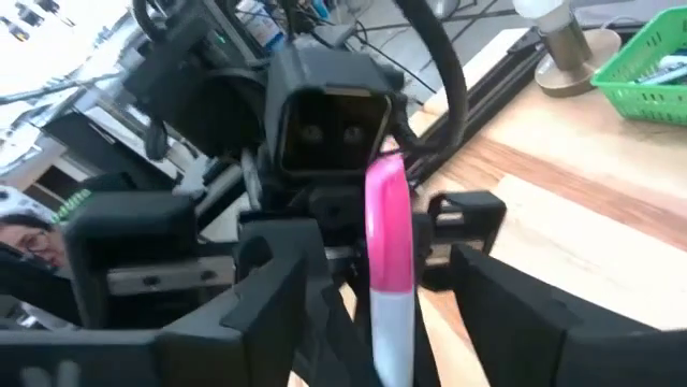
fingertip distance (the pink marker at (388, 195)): 0.02 m
